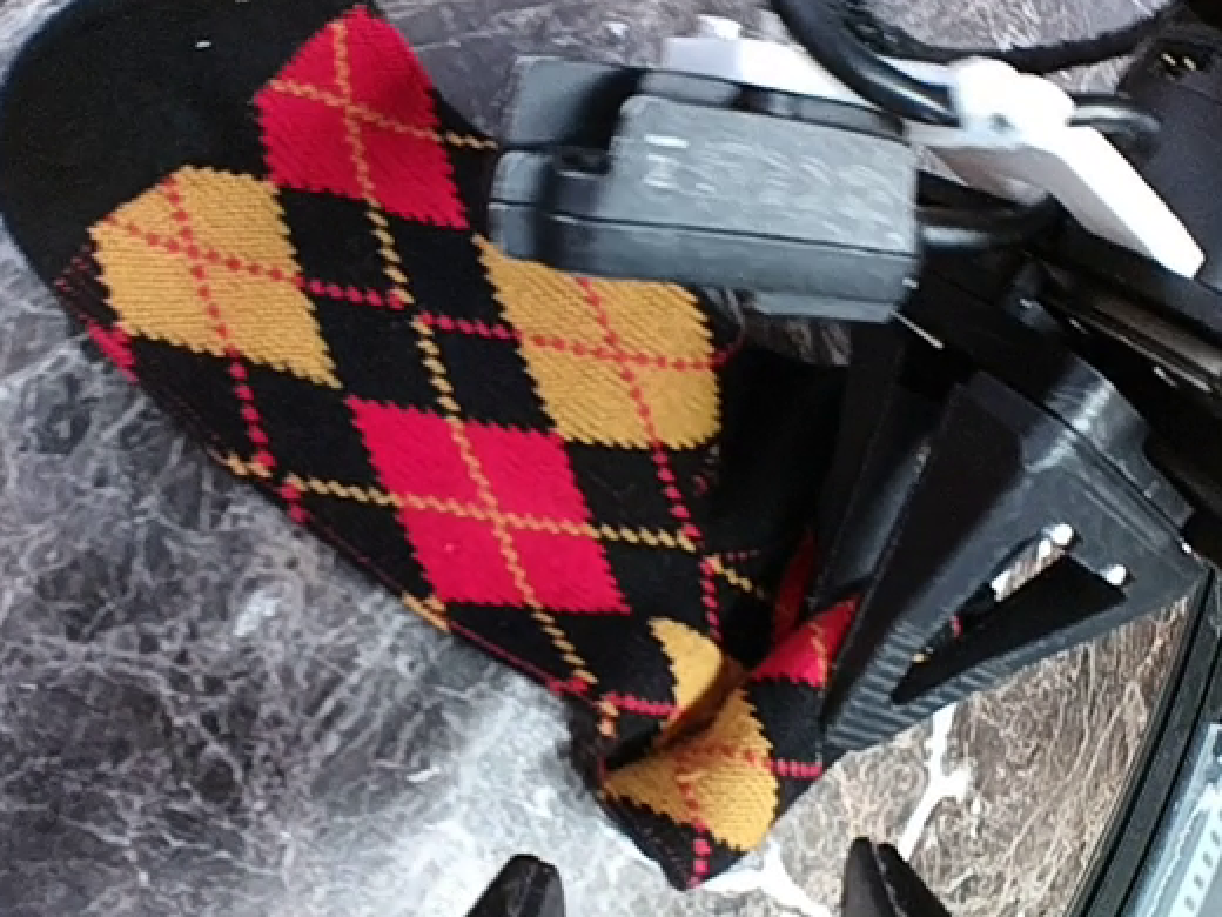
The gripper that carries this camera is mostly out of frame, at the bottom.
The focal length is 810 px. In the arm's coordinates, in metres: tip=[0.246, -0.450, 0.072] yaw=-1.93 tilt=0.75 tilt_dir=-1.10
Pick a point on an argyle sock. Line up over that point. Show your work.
Argyle sock: pixel (567, 462)
Spot straight below the gripper: (540, 782)
Offset right in the image ~ 0.003 m
Offset up in the image ~ 0.059 m
Image right, in the arm's axes = (cos(yaw), sin(yaw)) = (cos(-1.93), sin(-1.93)) = (-0.352, -0.936)
Image up, in the arm's axes = (-sin(yaw), cos(yaw)) = (0.936, -0.352)
Move = offset right * image right + offset up * image up = 0.003 * (-0.352, -0.936) + 0.059 * (0.936, -0.352) = (0.054, -0.024) m
Goal = tip + move = (0.246, -0.450) + (0.054, -0.024) = (0.300, -0.474) m
Length of the move = sqrt(0.054**2 + (-0.024)**2) = 0.059 m
Lined up to begin with (within 0.02 m)? 0.059 >= 0.02, so no
